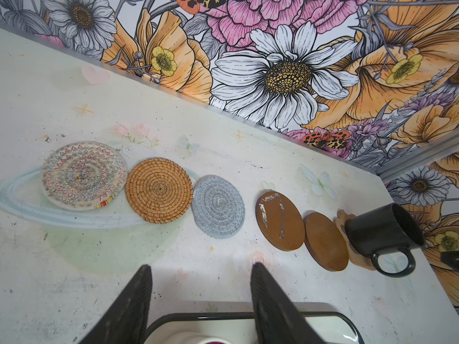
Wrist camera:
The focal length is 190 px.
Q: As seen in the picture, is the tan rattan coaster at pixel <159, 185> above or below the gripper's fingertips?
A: Above.
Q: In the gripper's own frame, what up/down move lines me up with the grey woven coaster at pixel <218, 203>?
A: Down 12.2 centimetres.
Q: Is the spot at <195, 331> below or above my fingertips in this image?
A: Below.
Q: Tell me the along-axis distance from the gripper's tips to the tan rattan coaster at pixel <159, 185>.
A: 20.8 centimetres.
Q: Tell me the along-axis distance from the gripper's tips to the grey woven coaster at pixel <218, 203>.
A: 21.7 centimetres.
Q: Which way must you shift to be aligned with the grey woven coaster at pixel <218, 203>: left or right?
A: Right.
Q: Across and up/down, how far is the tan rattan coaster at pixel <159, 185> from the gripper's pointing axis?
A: Left 6.8 centimetres, down 8.0 centimetres.
